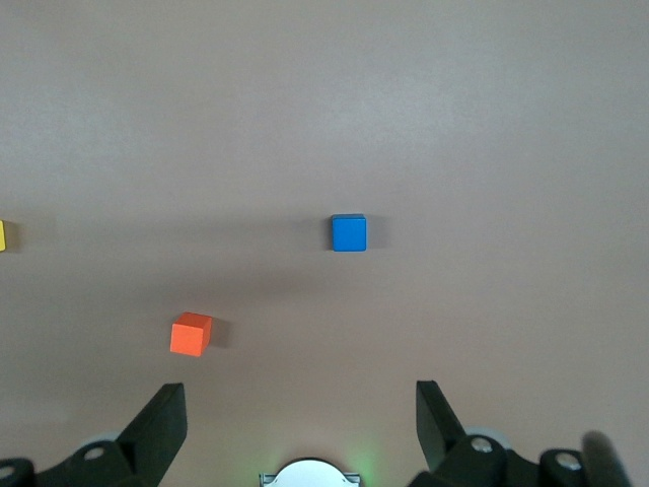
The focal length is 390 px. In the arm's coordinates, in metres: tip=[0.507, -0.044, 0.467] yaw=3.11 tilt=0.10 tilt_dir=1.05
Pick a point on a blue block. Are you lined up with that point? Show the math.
Blue block: pixel (348, 227)
Where the gripper would land: (331, 222)
Gap right in the image ≈ 0.026 m
Gap up in the image ≈ -0.002 m
Image right, in the arm's axes = (cos(yaw), sin(yaw)) = (cos(3.11), sin(3.11)) = (-1.000, 0.032)
Image up, in the arm's axes = (-sin(yaw), cos(yaw)) = (-0.032, -1.000)
Move = gap right * image right + gap up * image up = 0.026 * (-1.000, 0.032) + (-0.002) * (-0.032, -1.000) = (-0.026, 0.003) m
Goal = tip + move = (0.507, -0.044) + (-0.026, 0.003) = (0.481, -0.041) m
Length of the move = sqrt((-0.026)^2 + 0.003^2) = 0.026 m
Lined up (within 0.02 m)? 0.026 >= 0.02, so no
